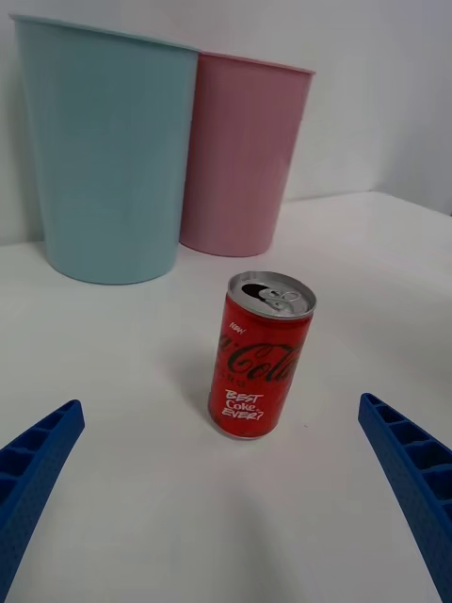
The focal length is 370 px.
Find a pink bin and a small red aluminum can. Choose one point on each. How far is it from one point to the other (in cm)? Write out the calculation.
Pink bin: at (242, 156), depth ~ 41.6 cm
Small red aluminum can: at (259, 358), depth ~ 21.0 cm
Offset across the image ~ 19.6 cm
Depth offset = 41.6 - 21.0 = 20.6 cm
Total distance = sqrt(offset across the image**2 + depth offset**2) = sqrt(19.6**2 + 20.6**2) = 28.4 cm
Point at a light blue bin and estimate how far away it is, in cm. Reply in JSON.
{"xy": [101, 156], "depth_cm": 31.9}
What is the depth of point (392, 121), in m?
0.815
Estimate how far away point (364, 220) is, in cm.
69.6
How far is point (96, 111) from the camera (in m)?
0.299
